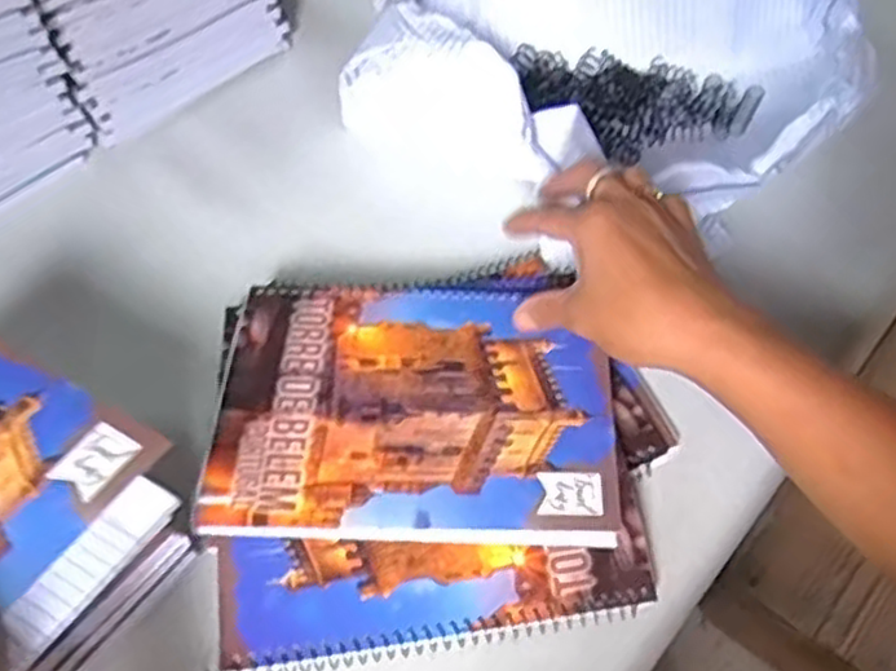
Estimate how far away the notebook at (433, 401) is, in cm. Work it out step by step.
Edge pixels: (218, 409), (615, 420)
Actual size ≈ 20.2 cm
Apparent size = √((615 − 218)² + (420 − 409)²) = 397 px
Focal length ≈ 860 px
Distance = focal length × actual size ÷ apparent size = 860 × 20.2 ÷ 397 = 43.8 cm
